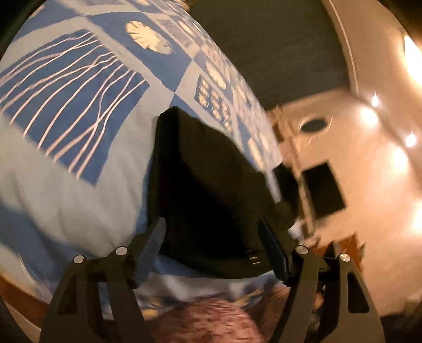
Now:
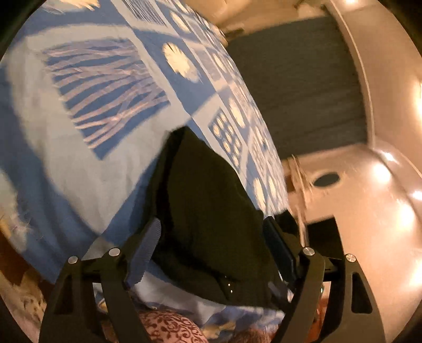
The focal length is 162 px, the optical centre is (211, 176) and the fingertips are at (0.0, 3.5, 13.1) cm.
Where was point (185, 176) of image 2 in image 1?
[187, 164]
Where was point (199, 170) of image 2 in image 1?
[199, 151]
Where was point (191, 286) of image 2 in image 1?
[217, 270]
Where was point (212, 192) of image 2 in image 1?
[217, 171]
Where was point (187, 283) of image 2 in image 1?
[212, 269]
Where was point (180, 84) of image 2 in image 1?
[154, 60]
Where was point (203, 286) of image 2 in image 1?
[228, 267]
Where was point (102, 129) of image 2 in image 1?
[83, 146]
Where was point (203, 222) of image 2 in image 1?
[216, 206]
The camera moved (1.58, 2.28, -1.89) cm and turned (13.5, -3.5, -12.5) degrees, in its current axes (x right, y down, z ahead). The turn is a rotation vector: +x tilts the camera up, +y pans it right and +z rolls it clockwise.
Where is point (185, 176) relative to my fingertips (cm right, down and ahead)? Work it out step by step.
In image 1: (187, 164)
Lens distortion: small
With the camera's turn undone = (187, 164) rotated by (-13.5, 3.5, 12.5) degrees = (196, 198)
Disparity in y = 198 − 176 = 22 px
Pixels from centre = 198 − 176 = 22 px
Depth = (focal length × move down − pixels from centre × move ahead) ÷ disparity = (162 × 2.28 − 22 × (-1.89)) ÷ 22 = (369.36 − (-41.58)) ÷ 22 = 410.94 ÷ 22 = 18.7 cm
Right of the camera = (x − centre x) × depth ÷ focal length = (185 − 211) × 18.7 ÷ 162 = -3.0 cm
Down from the camera = (y − centre y) × depth ÷ focal length = (176 − 176) × 18.7 ÷ 162 = 0.0 cm
From the fingertips = (right, down, depth) − fingertips = (-3.0, 0.0, 18.7) − (0.0, 3.5, 13.1) = (-3.0, -3.5, 5.6) cm
Would the fingertips close on that exact spot? no
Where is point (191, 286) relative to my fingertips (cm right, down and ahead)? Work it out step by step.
In image 1: (217, 270)
Lens distortion: large, but it mostly cancels out here
With the camera's turn undone = (217, 270) rotated by (-13.5, 3.5, 12.5) degrees = (200, 330)
Disparity in y = 330 − 286 = 44 px
Pixels from centre = 330 − 176 = 154 px
Depth = (focal length × move down − pixels from centre × move ahead) ÷ disparity = (162 × 2.28 − 154 × (-1.89)) ÷ 44 = (369.36 − (-291.06)) ÷ 44 = 660.42 ÷ 44 = 15.0 cm
Right of the camera ≈ -2.2 cm
Down from the camera ≈ 12.4 cm
From the fingertips = (right, down, depth) − fingertips = (-2.2, 12.4, 15.0) − (0.0, 3.5, 13.1) = (-2.2, 8.9, 1.9) cm
Would the fingertips close on that exact spot? no
